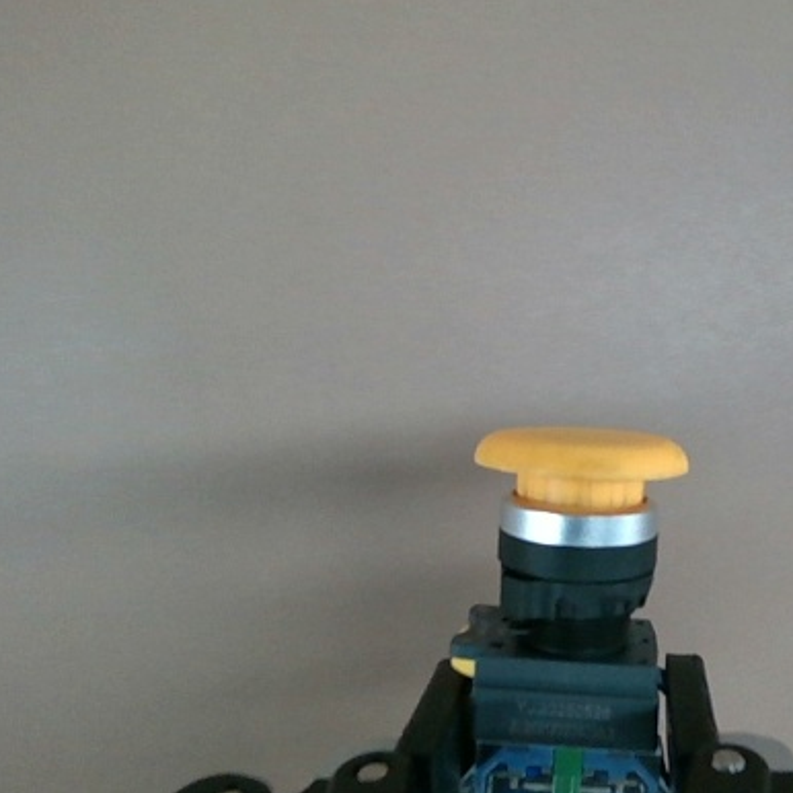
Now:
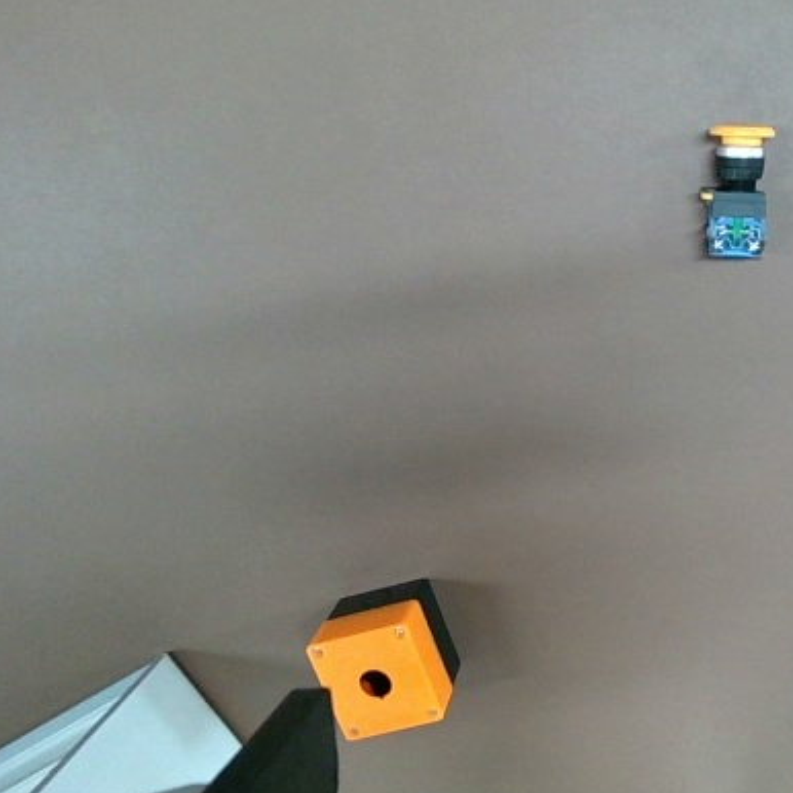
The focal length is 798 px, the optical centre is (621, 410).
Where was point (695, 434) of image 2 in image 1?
hidden
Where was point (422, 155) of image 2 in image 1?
[262, 357]
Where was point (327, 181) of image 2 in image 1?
[118, 389]
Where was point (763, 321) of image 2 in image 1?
[755, 610]
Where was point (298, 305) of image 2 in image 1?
[55, 568]
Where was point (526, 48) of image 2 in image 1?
[424, 218]
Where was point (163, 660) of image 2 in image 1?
out of view
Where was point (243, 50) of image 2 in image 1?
[11, 202]
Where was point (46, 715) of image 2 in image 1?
out of view
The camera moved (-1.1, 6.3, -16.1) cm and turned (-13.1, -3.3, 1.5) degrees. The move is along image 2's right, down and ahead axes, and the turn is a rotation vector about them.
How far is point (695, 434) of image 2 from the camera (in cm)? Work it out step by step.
In image 1: hidden, so can't triangulate
Depth ≈ 54.4 cm
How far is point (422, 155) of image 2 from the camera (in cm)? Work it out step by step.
In image 1: (262, 357)
Lens distortion: small
With the camera's turn undone = (262, 357) rotated by (13.1, 3.3, -1.5) degrees = (299, 180)
Parallax in x = 299 - 422 = -123 px
Pixels from centre = 299 - 621 = -322 px
Depth = (focal length × move right - pixels from centre × move ahead) / parallax = (798 × (-1.1) - (-322) × (-16.1)) / (-123) = (-877.8 - 5184.2) / (-123) = -6062 / (-123) = 49.3 cm
